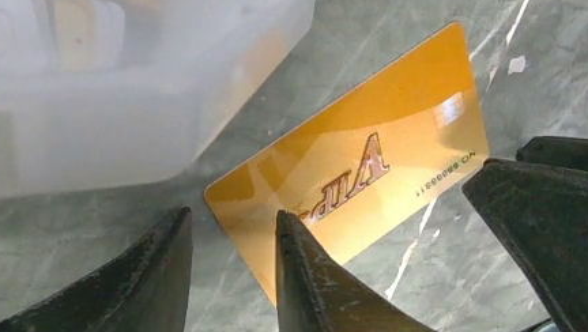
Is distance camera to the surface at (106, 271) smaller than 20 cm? Yes
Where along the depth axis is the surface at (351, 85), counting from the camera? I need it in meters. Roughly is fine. Around 0.16 m
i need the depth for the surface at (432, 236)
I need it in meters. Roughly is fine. Around 0.20 m
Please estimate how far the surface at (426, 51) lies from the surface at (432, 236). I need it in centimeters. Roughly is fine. Around 7 cm
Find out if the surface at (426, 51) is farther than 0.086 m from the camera Yes
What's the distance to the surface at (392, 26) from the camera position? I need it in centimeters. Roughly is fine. Around 16 cm
